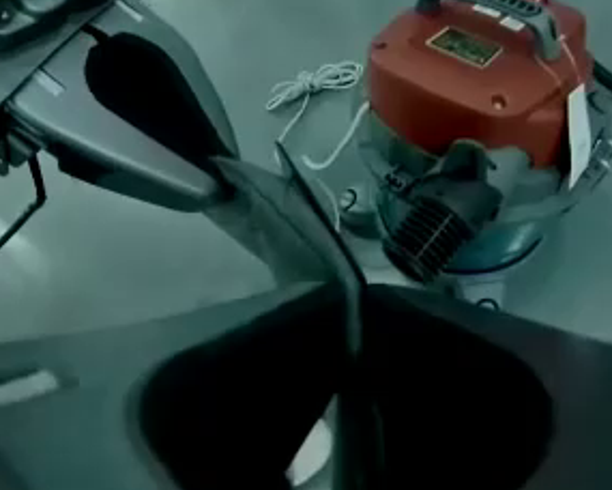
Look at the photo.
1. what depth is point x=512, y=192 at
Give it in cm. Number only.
23.7
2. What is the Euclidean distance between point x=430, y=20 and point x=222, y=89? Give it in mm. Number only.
890
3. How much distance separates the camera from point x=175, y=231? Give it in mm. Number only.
784
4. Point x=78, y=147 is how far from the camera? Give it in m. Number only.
0.116
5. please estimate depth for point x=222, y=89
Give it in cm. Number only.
97.8
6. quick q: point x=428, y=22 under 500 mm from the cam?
yes
